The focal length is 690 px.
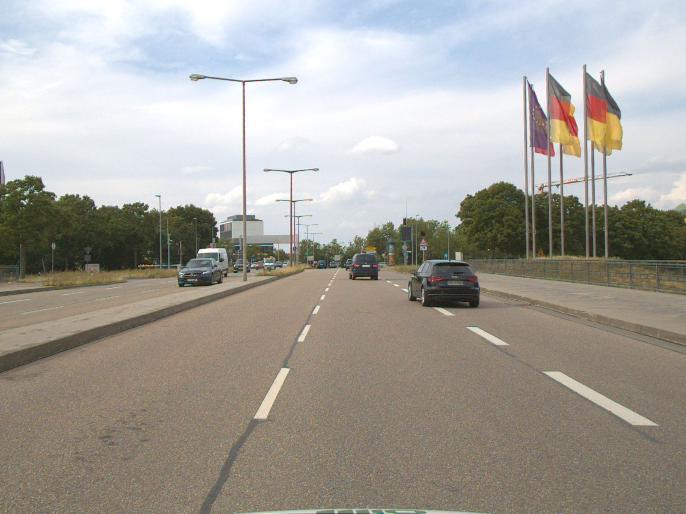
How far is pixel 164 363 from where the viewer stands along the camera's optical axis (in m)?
9.49

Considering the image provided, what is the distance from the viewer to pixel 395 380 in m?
8.53

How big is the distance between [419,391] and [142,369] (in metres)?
3.66

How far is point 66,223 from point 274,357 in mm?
69652

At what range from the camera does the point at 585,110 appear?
7010 cm

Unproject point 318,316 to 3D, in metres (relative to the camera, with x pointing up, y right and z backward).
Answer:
(-1.44, -0.63, -17.62)

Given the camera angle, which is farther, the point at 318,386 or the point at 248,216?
the point at 248,216

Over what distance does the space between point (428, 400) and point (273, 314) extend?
11078 millimetres

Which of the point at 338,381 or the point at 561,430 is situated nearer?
the point at 561,430

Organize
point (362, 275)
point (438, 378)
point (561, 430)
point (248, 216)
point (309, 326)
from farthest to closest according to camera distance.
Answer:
1. point (362, 275)
2. point (248, 216)
3. point (309, 326)
4. point (438, 378)
5. point (561, 430)

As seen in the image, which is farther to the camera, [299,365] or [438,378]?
[299,365]

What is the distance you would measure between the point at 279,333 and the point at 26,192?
219 feet

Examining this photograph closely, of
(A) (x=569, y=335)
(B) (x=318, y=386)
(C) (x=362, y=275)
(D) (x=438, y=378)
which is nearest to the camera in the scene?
(B) (x=318, y=386)

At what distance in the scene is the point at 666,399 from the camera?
7.48 meters

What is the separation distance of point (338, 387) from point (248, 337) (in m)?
5.09

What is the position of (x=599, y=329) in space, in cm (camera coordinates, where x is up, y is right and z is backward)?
(-148, 553, -1500)

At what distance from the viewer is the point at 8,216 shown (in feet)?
225

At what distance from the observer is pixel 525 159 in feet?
243

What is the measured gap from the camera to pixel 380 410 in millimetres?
6731

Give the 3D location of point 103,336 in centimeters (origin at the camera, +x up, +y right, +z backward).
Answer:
(-135, -425, -1222)

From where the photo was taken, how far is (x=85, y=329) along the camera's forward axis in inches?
465

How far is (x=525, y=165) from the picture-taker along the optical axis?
243ft

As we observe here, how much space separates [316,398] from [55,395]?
9.05 feet
